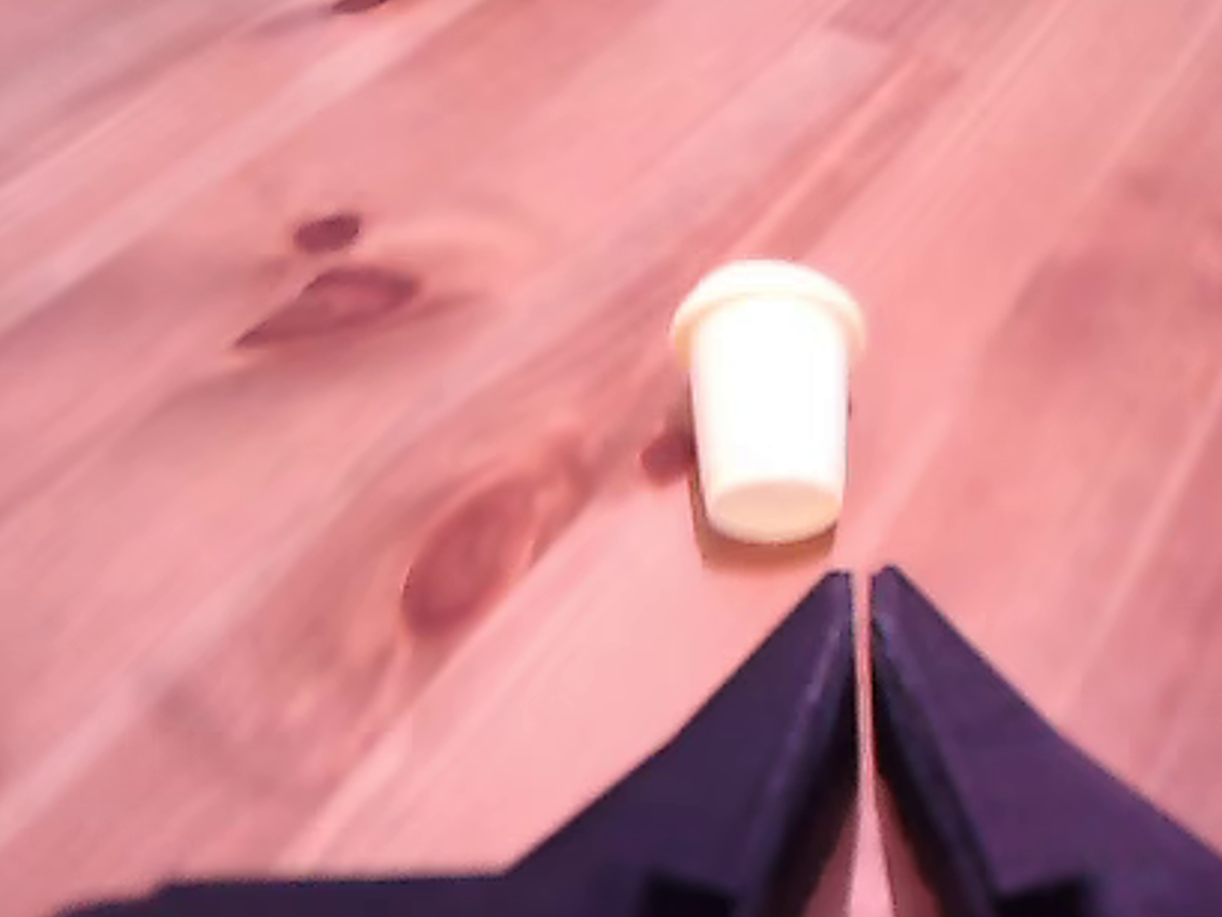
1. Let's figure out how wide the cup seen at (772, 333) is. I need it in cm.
2.7 cm
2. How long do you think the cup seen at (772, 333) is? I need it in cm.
5.1 cm
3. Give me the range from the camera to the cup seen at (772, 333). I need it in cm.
24.3 cm
